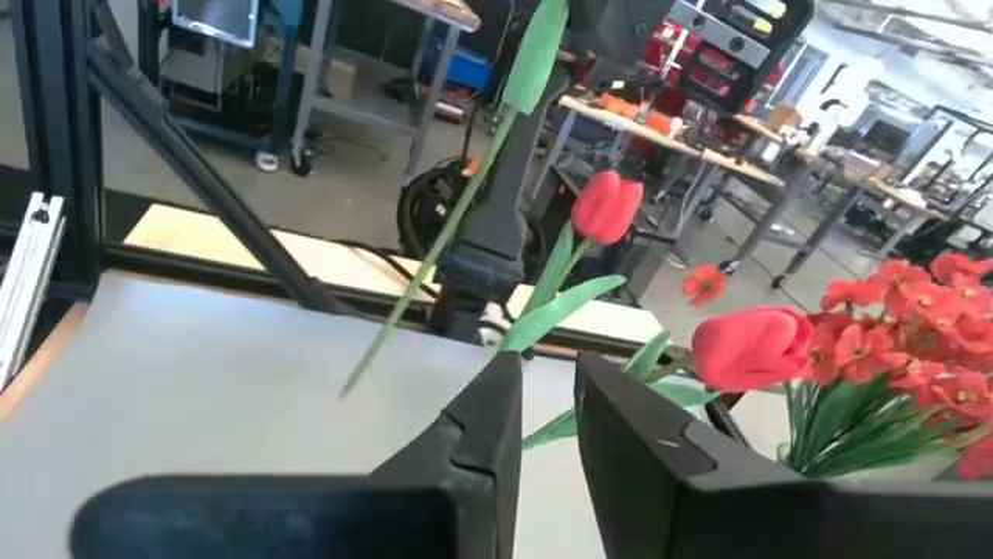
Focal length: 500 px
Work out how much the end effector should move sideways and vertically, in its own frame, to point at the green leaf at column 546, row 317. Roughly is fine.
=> right by 0.02 m; down by 0.08 m
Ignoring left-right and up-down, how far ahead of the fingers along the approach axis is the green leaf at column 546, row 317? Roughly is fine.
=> approximately 0.19 m
